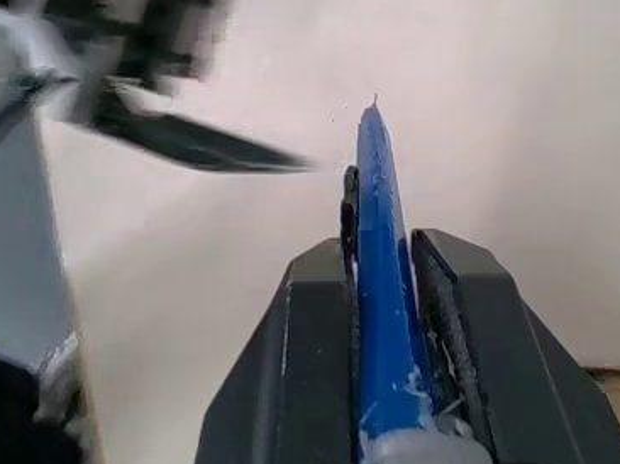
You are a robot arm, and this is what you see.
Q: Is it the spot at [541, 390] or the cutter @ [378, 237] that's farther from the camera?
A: the cutter @ [378, 237]
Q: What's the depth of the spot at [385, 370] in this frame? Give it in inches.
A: approx. 2.5 inches
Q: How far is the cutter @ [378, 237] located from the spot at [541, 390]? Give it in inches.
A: approx. 1.1 inches
